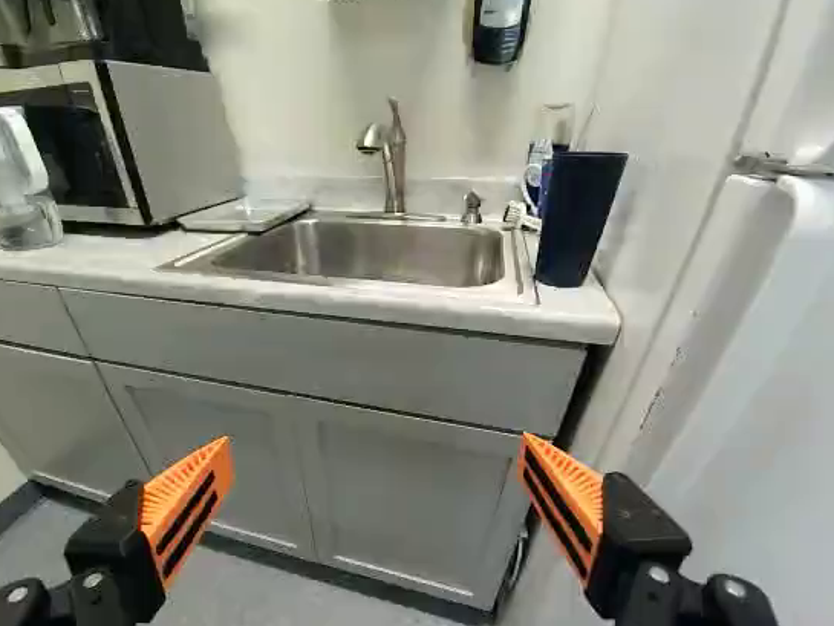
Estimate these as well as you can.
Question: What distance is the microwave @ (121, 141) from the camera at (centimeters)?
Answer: 70.6 cm, roughly.

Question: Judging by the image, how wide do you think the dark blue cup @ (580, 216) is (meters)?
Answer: 0.077 m or so.

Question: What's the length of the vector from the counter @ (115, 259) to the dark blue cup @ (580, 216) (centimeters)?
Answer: About 80.0 cm, straight-line.

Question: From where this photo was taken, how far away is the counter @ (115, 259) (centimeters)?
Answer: Roughly 69.6 cm.

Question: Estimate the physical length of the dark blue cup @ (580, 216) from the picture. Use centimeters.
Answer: 17.1 cm end to end.

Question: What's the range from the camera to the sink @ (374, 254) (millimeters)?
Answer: Maybe 935 mm.

